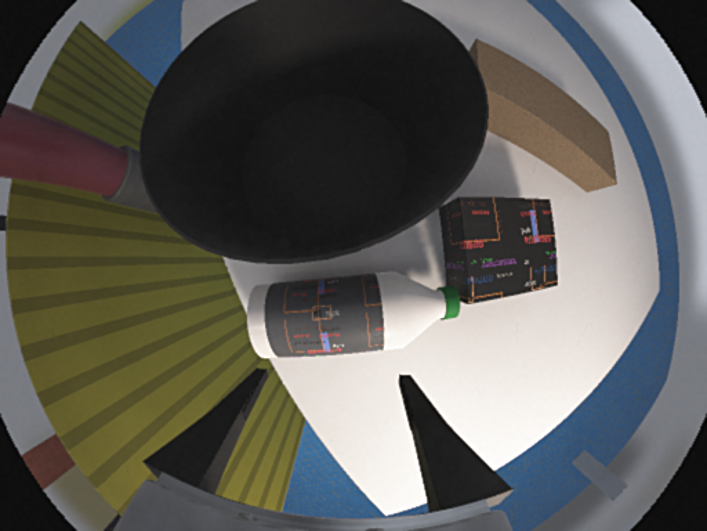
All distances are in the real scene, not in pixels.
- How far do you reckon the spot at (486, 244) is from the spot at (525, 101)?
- 175 mm
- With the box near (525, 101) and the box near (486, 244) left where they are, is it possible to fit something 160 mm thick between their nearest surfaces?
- no
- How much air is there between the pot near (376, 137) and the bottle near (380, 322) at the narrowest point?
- 22 mm
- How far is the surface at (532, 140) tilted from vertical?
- 0°
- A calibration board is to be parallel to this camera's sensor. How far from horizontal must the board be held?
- 2°
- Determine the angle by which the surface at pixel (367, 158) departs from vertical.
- 90°
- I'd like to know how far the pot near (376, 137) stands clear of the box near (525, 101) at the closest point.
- 70 mm
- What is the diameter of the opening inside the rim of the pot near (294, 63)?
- 206 mm
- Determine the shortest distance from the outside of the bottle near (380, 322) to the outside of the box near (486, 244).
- 7 mm
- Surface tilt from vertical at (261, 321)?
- 77°
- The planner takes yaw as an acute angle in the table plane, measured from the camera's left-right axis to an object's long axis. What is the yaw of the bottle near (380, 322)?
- 6°
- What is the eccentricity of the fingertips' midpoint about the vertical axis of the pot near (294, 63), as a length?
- 167 mm
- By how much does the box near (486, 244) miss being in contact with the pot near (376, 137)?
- 33 mm
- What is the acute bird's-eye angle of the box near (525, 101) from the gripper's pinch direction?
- 13°
